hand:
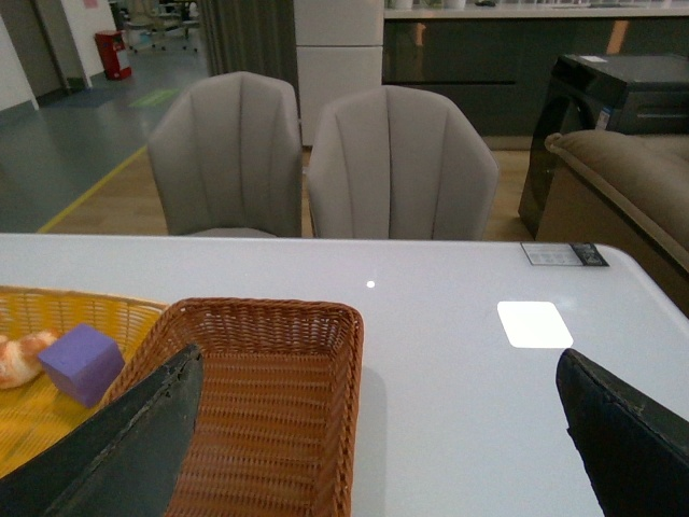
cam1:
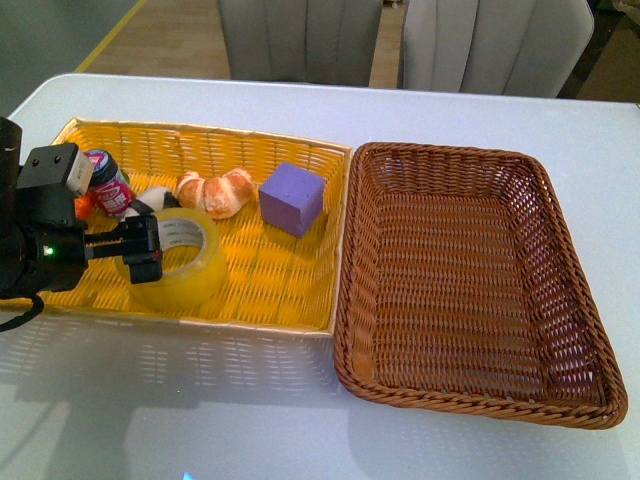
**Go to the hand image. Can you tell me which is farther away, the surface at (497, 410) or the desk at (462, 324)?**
The desk at (462, 324).

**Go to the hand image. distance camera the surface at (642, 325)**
627 mm.

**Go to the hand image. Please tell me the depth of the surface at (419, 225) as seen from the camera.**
1111 mm.

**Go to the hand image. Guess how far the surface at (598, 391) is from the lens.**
84 mm.

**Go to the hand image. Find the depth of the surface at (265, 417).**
464 mm.

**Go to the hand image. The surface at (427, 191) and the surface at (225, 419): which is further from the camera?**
The surface at (427, 191).

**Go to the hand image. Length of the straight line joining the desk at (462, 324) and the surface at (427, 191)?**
521 mm.

